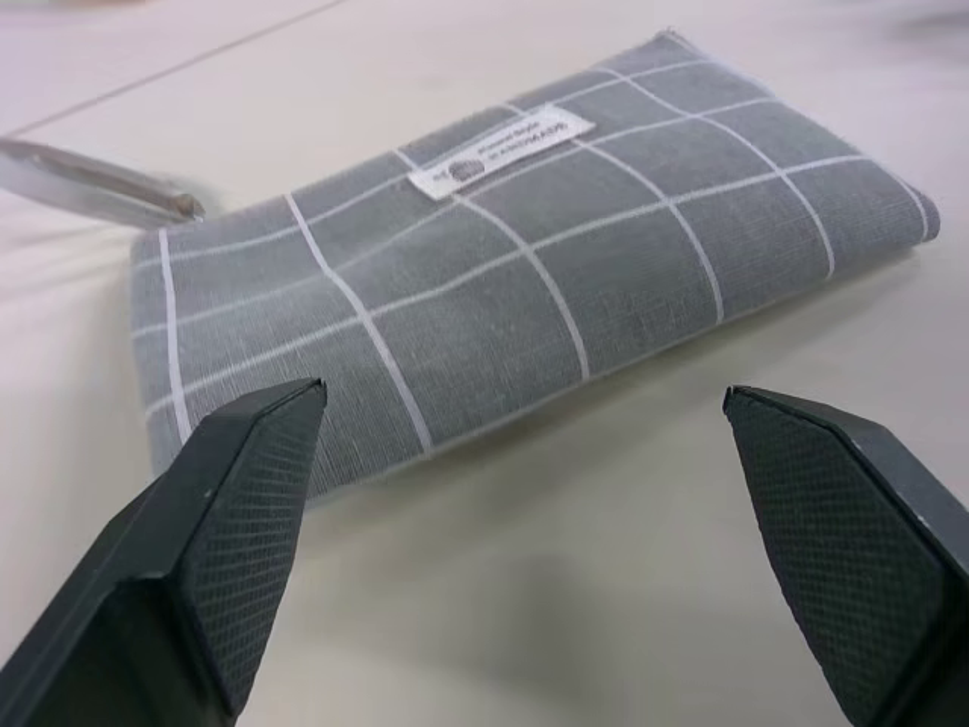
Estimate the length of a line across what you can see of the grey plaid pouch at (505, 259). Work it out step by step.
Actual size ≈ 20.0 cm
Endpoints: (146, 401), (827, 132)
Size in pixels = √((827 − 146)² + (401 − 132)²) = 732 px
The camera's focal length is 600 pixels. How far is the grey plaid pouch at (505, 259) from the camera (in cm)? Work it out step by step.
Distance = focal length × actual size ÷ size in pixels = 600 × 20.0 ÷ 732 = 16.4 cm
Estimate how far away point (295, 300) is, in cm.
15.5
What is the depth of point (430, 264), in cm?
15.5
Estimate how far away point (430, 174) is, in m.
0.188
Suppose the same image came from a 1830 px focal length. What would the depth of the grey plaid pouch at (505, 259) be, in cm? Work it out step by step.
Distance = focal length × actual size ÷ size in pixels = 1830 × 20.0 ÷ 732 = 50.0 cm
